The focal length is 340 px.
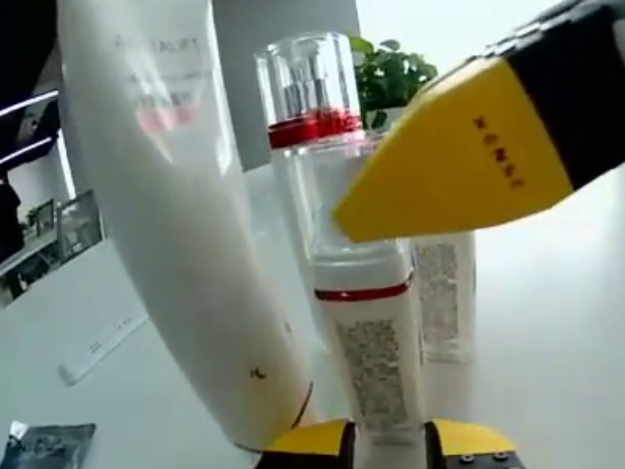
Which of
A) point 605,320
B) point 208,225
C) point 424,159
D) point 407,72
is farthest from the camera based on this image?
point 407,72

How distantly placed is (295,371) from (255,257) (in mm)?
42

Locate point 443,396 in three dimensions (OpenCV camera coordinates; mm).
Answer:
(60, 76, 135)

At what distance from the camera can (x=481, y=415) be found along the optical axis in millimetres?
117

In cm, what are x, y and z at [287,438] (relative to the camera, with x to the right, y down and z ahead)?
(-1.1, 6.4, 9.3)

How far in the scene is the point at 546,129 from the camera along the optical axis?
4.2cm

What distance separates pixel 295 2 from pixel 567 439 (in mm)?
3008

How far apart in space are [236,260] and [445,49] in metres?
2.47

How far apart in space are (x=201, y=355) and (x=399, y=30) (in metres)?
2.58

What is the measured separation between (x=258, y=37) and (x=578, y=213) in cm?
295.6

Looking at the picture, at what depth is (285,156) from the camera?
5.69 inches

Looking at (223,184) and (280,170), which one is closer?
(223,184)

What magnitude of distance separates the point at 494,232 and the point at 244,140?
2.94 metres

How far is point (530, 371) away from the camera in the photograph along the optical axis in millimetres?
129

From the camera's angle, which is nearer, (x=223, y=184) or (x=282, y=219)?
(x=223, y=184)

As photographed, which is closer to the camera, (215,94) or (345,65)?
(215,94)

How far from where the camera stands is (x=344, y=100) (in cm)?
14.6

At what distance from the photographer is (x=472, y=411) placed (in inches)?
4.79

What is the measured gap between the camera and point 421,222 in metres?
0.06

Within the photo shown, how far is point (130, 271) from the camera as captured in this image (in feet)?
0.25

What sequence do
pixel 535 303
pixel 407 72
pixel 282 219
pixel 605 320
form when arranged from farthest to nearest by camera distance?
pixel 407 72 > pixel 282 219 > pixel 535 303 > pixel 605 320

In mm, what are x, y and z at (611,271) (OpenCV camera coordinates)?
(224, 22, 178)

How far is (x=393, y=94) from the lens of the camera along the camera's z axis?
0.79m
